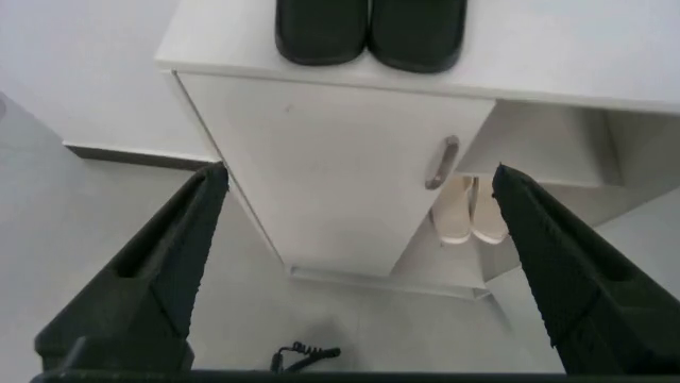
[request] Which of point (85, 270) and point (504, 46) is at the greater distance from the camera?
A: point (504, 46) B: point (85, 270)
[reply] B
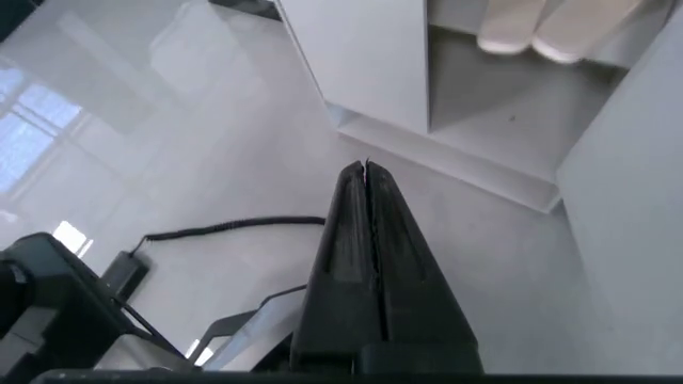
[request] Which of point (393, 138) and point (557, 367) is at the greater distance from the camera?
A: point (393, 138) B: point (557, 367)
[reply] A
